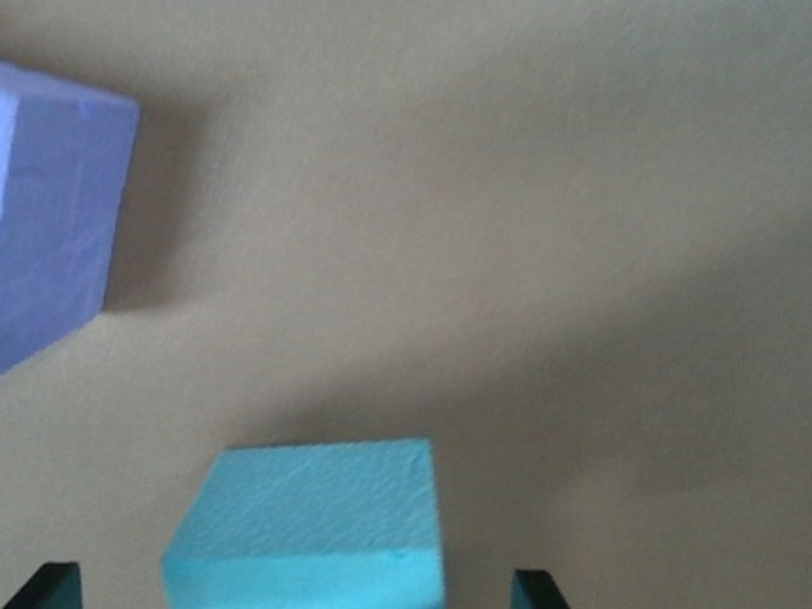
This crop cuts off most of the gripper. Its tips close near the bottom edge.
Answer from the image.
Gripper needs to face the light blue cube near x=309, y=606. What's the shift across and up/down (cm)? Right: 0.3 centimetres / up: 0.6 centimetres
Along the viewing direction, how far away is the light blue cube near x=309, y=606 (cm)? 15.1 centimetres
